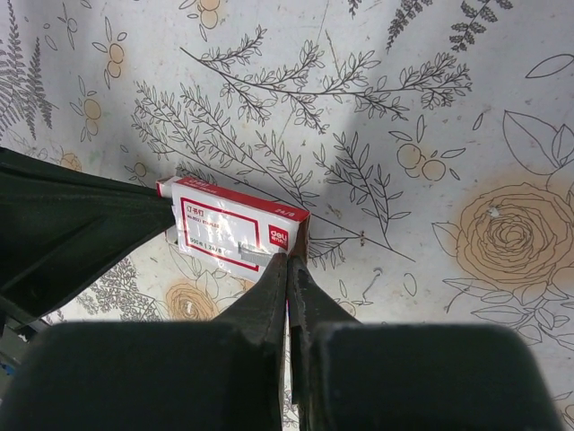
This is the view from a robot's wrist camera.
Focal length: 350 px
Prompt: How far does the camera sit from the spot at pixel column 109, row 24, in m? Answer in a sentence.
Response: Relative to the camera, the spot at pixel column 109, row 24 sits at a depth of 0.169 metres.

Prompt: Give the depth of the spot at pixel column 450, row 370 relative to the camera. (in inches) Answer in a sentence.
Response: Looking through the camera, the spot at pixel column 450, row 370 is about 1.2 inches away.

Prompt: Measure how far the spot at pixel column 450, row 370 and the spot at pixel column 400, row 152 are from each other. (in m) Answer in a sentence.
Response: A straight line from the spot at pixel column 450, row 370 to the spot at pixel column 400, row 152 would be 0.114 metres long.

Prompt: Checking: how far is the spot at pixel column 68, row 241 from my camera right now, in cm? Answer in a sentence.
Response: Relative to the camera, the spot at pixel column 68, row 241 sits at a depth of 15.4 centimetres.

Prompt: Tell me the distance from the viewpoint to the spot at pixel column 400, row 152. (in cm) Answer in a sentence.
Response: From the viewpoint of this photo, the spot at pixel column 400, row 152 is 13.4 centimetres away.

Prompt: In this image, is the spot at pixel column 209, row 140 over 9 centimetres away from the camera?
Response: yes

